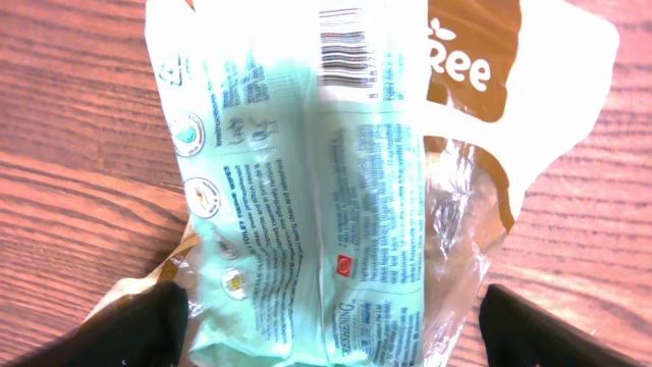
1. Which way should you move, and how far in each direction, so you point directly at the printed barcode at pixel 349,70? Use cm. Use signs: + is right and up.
(+0.6, +6.2)
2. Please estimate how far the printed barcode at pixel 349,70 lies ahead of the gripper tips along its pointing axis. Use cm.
1.0
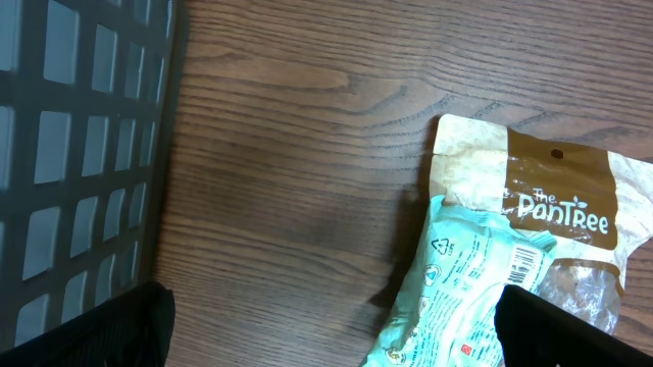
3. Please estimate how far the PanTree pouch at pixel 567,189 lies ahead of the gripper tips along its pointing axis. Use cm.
10.4
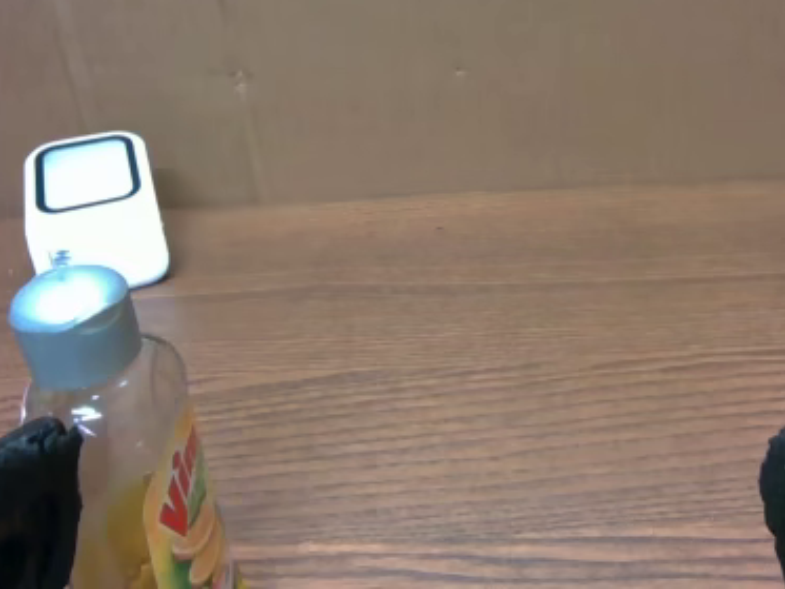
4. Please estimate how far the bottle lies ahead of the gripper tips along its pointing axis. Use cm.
8.0
